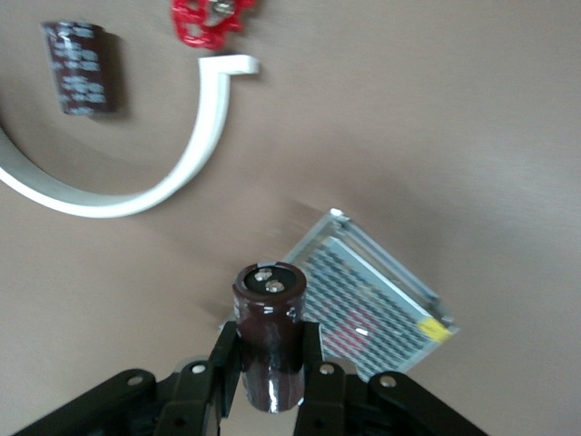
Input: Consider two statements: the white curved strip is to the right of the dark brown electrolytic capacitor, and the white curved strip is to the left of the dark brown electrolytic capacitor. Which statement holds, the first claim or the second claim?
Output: The second claim.
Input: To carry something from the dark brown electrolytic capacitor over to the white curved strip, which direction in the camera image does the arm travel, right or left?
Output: Left.
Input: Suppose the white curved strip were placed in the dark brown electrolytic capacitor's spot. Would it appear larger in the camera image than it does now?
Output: Yes.
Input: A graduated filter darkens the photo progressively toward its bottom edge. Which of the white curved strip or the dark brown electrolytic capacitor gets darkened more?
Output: The dark brown electrolytic capacitor.
